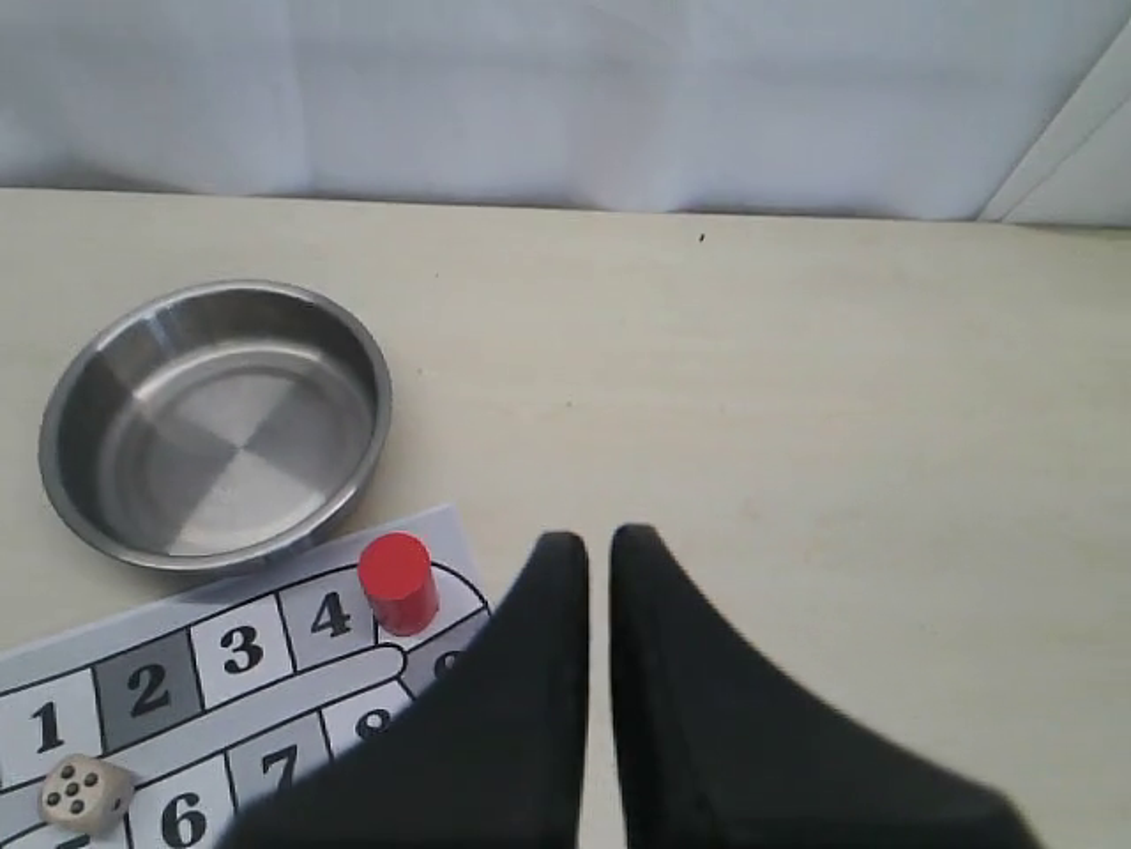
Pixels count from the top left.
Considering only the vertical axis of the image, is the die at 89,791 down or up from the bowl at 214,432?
Down.
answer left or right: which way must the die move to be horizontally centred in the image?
Right.
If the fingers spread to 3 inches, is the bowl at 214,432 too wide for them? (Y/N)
Y.
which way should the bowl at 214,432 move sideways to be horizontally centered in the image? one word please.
Right.
